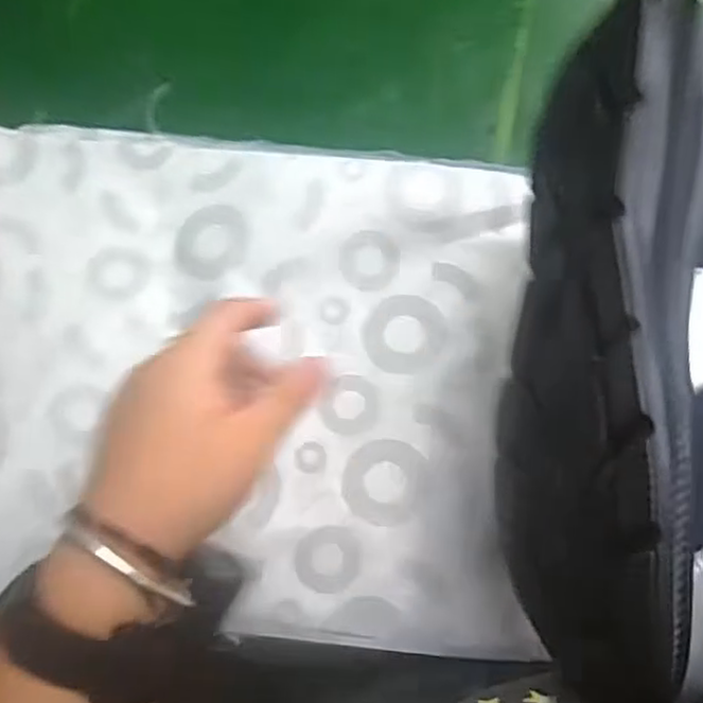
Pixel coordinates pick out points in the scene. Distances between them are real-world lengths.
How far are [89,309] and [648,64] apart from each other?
0.323m

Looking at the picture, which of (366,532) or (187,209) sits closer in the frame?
(366,532)

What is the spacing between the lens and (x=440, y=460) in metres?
0.408

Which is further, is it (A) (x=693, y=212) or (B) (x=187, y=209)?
(B) (x=187, y=209)

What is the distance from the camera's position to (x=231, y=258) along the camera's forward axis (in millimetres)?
447

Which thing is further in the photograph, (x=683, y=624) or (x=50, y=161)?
(x=50, y=161)

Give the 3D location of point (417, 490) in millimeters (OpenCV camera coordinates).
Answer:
(37, 78, 404)

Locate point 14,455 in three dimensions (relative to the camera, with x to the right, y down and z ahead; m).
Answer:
(-0.181, 0.058, 0.410)

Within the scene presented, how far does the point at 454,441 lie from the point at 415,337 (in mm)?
66

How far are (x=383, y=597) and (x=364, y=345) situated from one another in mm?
144

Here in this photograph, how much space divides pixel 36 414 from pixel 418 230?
0.784 ft

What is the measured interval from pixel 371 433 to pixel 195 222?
0.546 ft

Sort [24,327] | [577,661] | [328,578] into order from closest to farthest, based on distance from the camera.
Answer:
[577,661] < [328,578] < [24,327]

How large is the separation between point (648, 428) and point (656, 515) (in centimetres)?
2.7

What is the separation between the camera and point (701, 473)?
0.227 metres

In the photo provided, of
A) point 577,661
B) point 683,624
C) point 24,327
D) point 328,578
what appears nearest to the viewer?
point 683,624

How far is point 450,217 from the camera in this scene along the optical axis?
1.463 feet

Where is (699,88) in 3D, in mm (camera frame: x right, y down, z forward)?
(127, -95, 271)

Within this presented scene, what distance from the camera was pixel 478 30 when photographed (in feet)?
1.776

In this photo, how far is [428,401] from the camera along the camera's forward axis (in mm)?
421

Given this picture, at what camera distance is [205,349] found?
0.997 ft

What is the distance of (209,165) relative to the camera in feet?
1.541

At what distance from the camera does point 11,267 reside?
1.481ft
